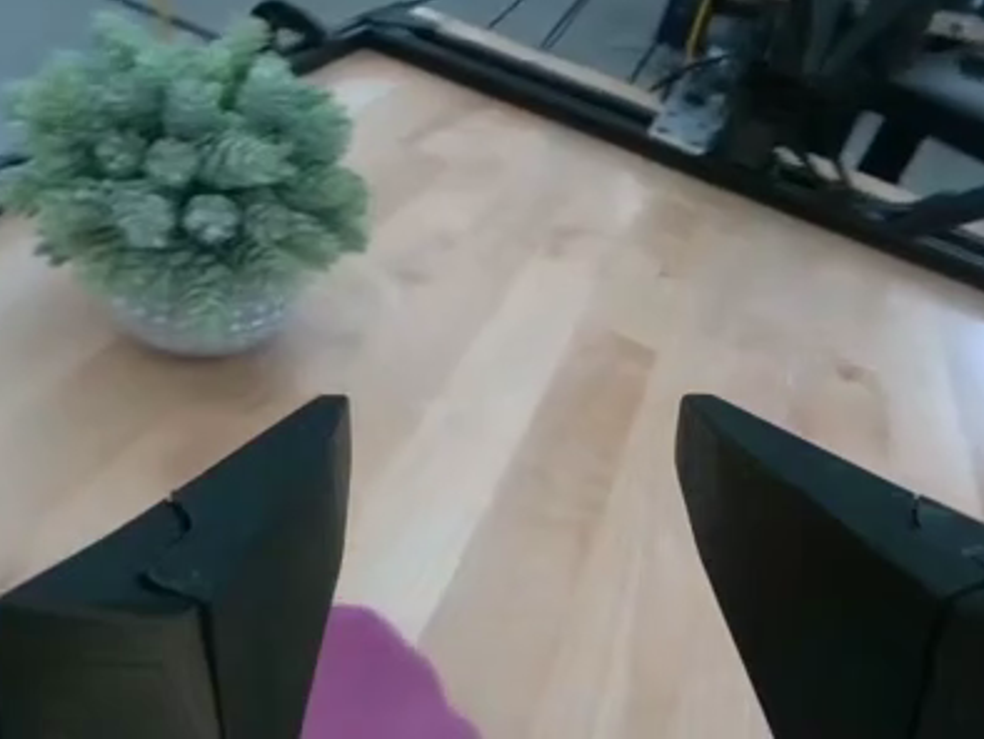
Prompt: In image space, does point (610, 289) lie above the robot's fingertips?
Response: Yes.

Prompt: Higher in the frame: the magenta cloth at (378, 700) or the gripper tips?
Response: In the frame, the gripper tips appear higher than the magenta cloth at (378, 700).

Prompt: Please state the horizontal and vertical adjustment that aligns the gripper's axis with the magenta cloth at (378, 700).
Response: Approximately 3 cm left and 14 cm down.

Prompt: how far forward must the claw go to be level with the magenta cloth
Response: About 9 cm, forward only.

